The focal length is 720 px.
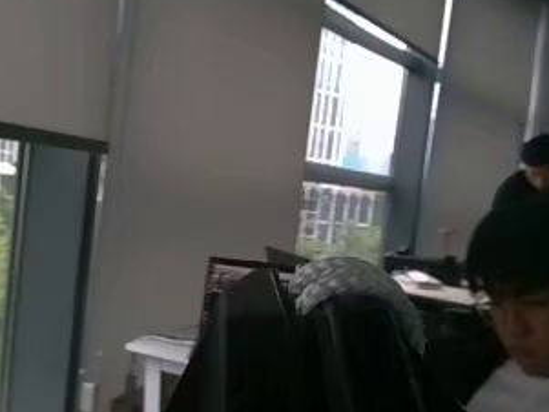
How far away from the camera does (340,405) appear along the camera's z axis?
0.227ft

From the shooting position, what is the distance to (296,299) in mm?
87

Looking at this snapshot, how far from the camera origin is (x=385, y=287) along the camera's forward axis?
0.09 meters

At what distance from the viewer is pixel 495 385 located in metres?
0.91

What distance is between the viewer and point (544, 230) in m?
0.87

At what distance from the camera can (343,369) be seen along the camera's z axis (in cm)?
7.3

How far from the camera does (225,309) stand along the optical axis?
0.269 ft

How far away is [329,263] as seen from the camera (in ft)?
0.30

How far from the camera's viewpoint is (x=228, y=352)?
74 mm

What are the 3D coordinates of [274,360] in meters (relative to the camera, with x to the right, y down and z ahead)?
(0.000, 0.016, 0.074)
